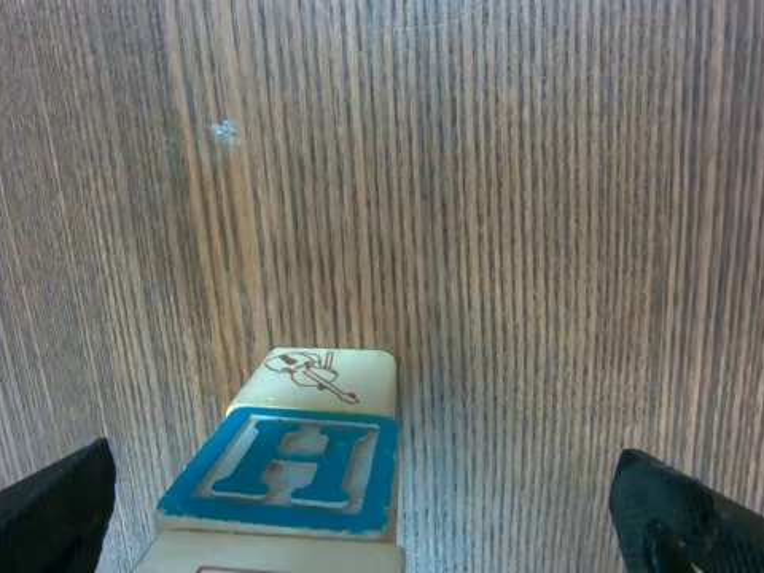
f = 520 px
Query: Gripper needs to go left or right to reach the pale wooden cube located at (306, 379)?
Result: left
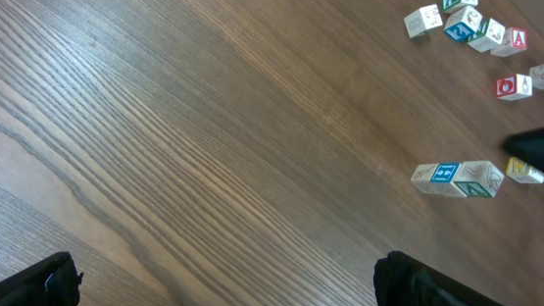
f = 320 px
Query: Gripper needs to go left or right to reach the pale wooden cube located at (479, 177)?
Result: right
